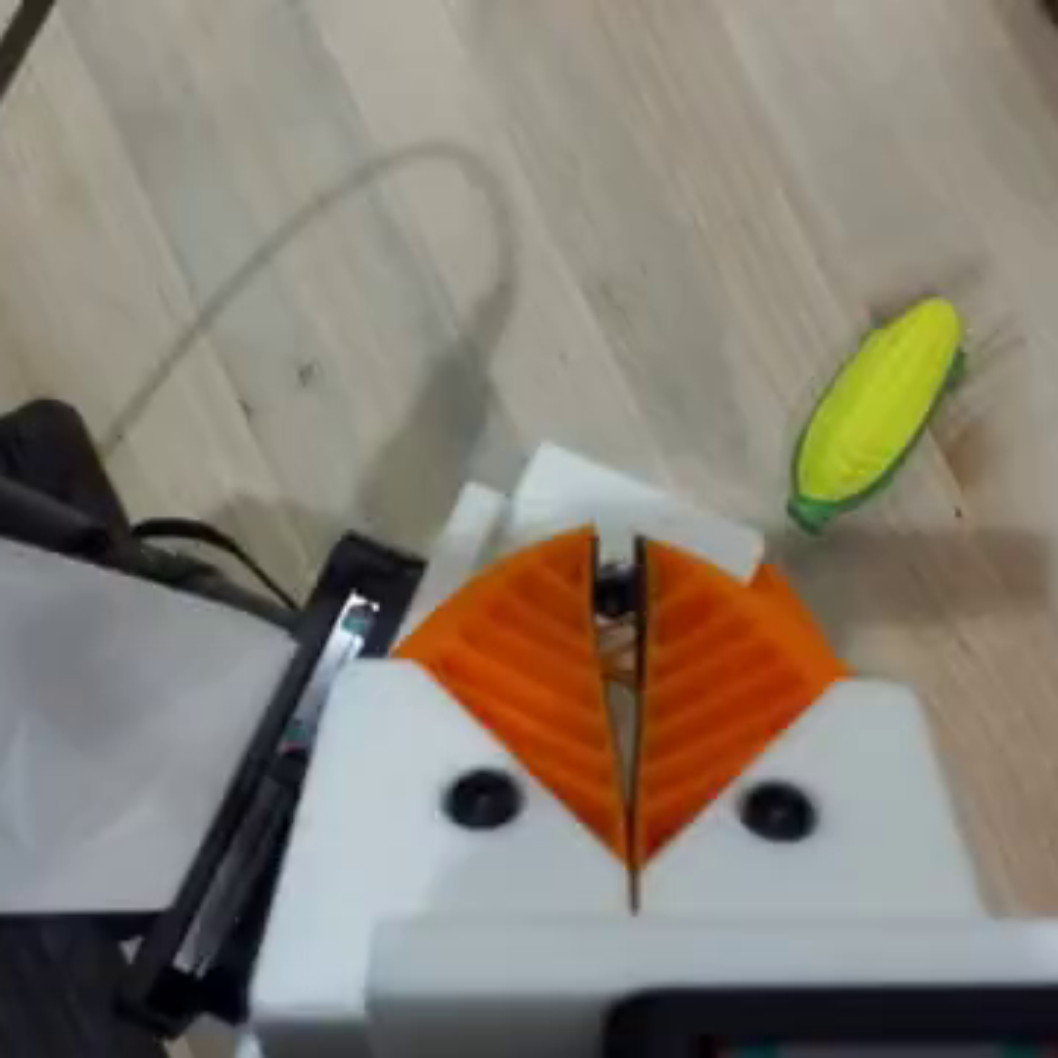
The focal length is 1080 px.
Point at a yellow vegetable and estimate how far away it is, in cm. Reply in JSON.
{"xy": [871, 407], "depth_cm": 36.7}
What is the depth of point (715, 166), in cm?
40.4
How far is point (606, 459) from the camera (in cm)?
40.3
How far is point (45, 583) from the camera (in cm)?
16.8
